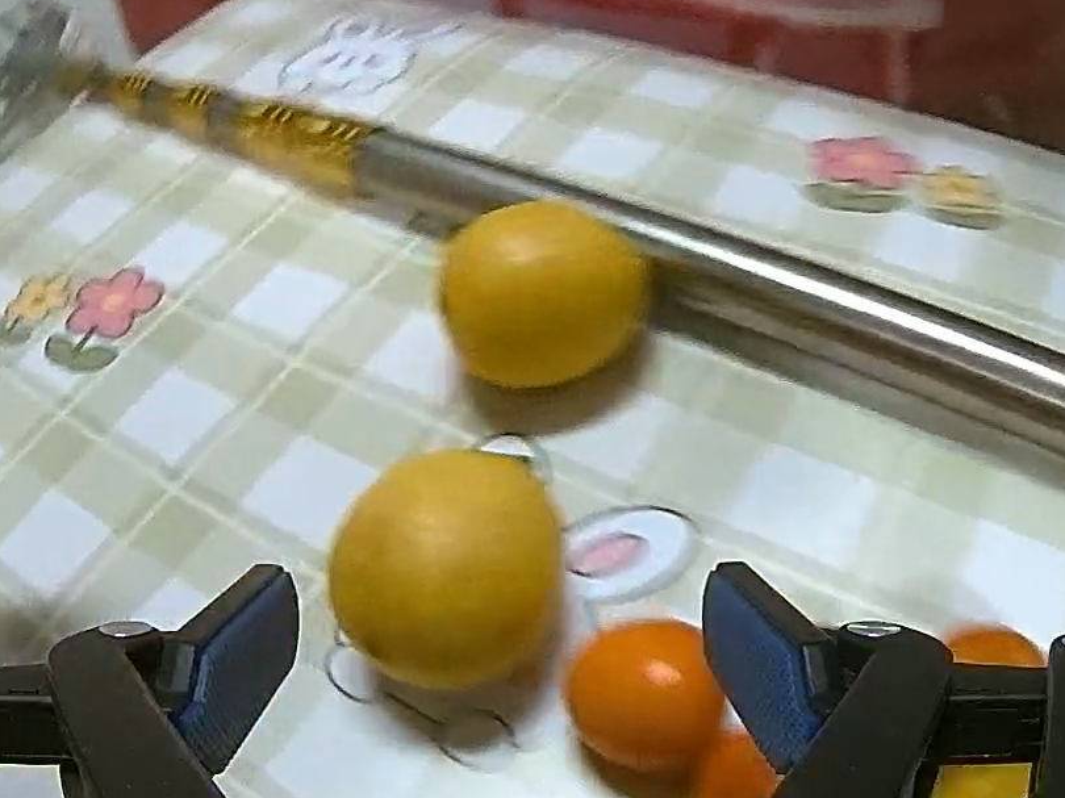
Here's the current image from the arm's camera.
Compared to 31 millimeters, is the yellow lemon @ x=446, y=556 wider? yep
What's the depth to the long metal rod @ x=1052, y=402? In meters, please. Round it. 0.25 meters
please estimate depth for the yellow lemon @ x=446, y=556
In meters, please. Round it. 0.21 meters
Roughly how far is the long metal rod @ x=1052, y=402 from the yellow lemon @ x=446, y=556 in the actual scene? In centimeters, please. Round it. 17 centimeters
